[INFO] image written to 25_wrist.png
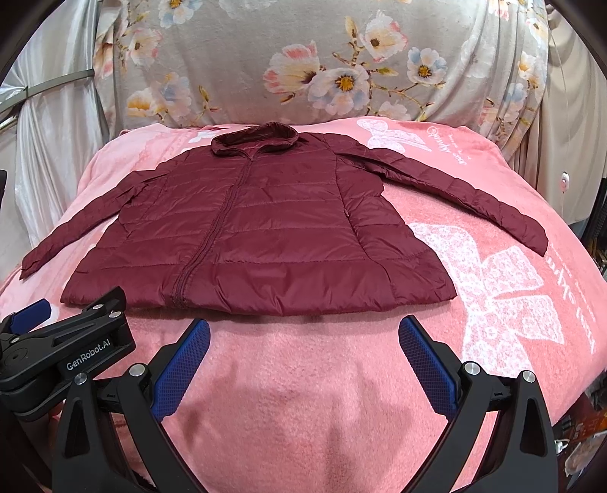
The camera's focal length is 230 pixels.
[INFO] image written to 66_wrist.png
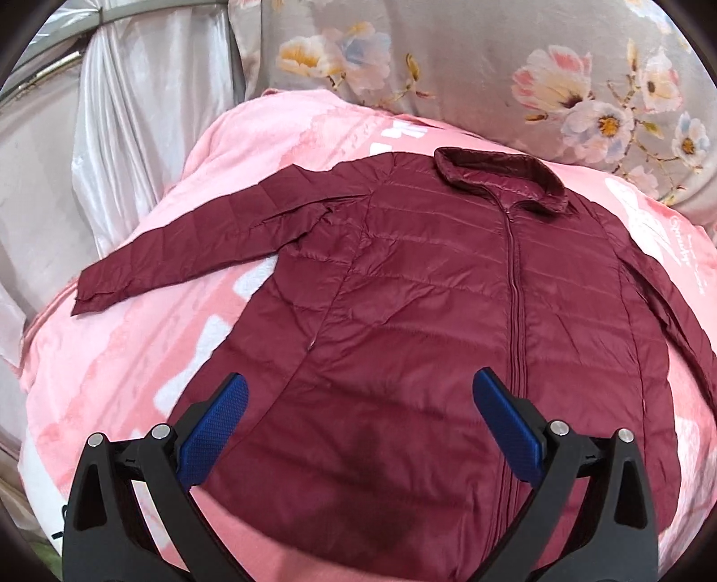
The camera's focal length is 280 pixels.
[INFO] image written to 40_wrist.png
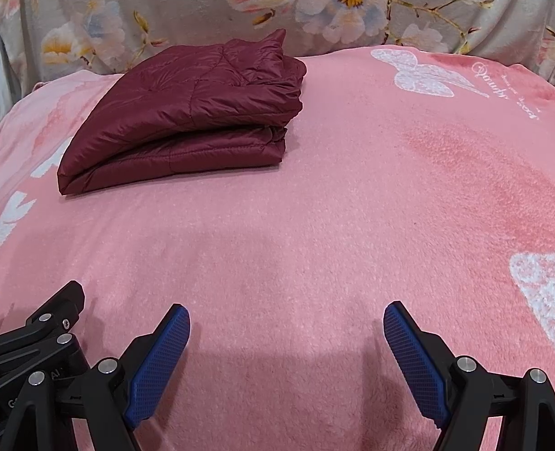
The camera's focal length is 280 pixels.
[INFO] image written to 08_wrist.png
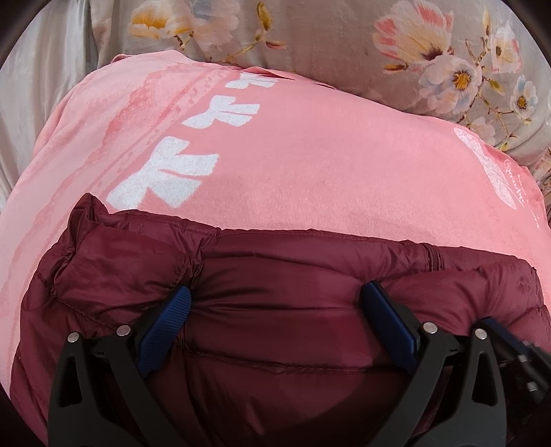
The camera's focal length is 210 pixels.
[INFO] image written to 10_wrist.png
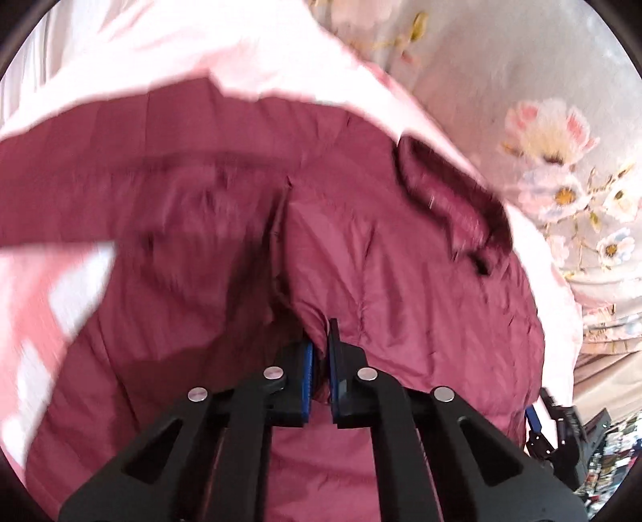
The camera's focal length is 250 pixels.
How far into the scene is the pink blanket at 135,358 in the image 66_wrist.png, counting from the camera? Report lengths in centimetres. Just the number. 22.1
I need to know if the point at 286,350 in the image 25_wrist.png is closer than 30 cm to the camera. Yes
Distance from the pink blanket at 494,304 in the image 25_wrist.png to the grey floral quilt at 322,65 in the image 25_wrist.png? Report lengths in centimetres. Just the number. 75.3
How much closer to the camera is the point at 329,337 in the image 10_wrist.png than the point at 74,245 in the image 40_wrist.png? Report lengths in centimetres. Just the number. 8.9
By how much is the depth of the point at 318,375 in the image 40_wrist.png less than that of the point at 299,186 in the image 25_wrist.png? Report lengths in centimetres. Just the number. 26.2
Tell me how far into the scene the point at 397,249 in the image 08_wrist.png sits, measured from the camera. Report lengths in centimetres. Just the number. 12.4
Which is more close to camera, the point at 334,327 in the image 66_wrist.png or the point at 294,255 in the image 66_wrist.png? point at 334,327 in the image 66_wrist.png
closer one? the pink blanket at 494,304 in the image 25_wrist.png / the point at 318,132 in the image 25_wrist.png pink blanket at 494,304 in the image 25_wrist.png
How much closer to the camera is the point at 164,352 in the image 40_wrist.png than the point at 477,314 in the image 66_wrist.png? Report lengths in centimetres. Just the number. 14.4
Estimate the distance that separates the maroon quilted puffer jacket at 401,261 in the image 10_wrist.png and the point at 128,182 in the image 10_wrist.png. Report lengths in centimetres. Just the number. 21.6
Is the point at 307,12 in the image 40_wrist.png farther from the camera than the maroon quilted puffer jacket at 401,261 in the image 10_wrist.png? Yes
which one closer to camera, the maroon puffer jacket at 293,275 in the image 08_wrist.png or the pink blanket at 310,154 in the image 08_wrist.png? maroon puffer jacket
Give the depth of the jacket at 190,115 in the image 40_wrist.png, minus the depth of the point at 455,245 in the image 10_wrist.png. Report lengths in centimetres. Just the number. -5.4
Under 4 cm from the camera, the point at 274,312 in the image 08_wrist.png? No
